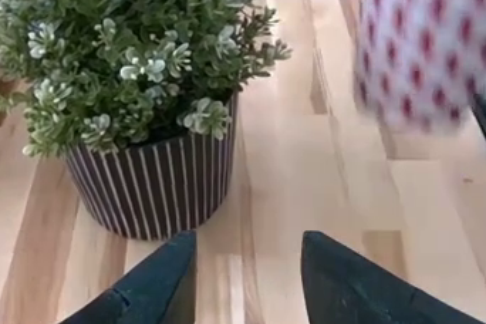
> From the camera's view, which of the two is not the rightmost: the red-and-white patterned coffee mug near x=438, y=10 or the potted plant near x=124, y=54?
the potted plant
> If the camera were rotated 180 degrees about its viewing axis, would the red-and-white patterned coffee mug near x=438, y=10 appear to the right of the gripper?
no
